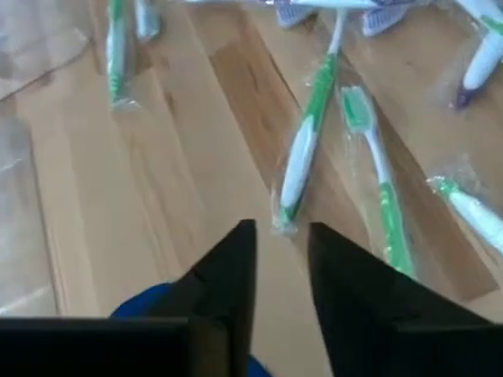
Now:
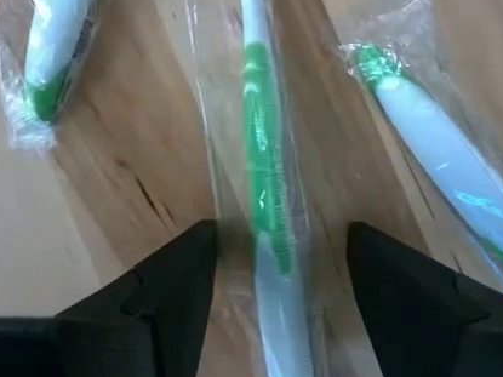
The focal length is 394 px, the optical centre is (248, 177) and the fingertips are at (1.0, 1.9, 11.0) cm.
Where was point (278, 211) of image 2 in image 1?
[404, 257]
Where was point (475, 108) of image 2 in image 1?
out of view
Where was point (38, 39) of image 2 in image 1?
[287, 188]
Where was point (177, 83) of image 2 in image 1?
[349, 202]
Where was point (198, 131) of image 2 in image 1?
[360, 225]
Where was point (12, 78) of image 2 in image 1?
[276, 204]
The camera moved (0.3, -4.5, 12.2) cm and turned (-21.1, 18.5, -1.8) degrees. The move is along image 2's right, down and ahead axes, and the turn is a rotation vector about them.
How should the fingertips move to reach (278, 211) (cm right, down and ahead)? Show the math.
Match in image 1: (404, 257)
Lens distortion: small
Corrected for the turn = (404, 257) rotated by (21.1, -18.5, 1.8) degrees = (267, 111)
Parallax in y = 111 − 211 = -100 px
Pixels from centre = 111 − 177 = -66 px
Depth = (focal length × move down − pixels from centre × move ahead) / parallax = (394 × (-4.5) − (-66) × 12.2) / (-100) = (-1773 − (-805.2)) / (-100) = -967.8 / (-100) = 9.7 cm
Right of the camera = (x − centre x) × depth / focal length = (278 − 248) × 9.7 / 394 = 0.7 cm
Down from the camera = (y − centre y) × depth / focal length = (211 − 177) × 9.7 / 394 = 0.8 cm
From the fingertips = (right, down, depth) − fingertips = (0.7, 0.8, 9.7) − (1.0, 1.9, 11.0) = (-0.3, -1.1, -1.3) cm
If I closed now, would that point be between the fingertips? maybe
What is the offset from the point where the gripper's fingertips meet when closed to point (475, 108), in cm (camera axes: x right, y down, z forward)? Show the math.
Match in image 1: out of view, so can't triangulate
Estimated depth ≈ 10.9 cm
Right of the camera = (x − centre x) × depth / focal length = (475 − 248) × 10.9 / 394 = 6.3 cm
Down from the camera = (y − centre y) × depth / focal length = (108 − 177) × 10.9 / 394 = -1.9 cm
From the fingertips = (right, down, depth) − fingertips = (6.3, -1.9, 10.9) − (1.0, 1.9, 11.0) = (5.3, -3.8, -0.1) cm
If I closed now, would that point be between the fingertips? no
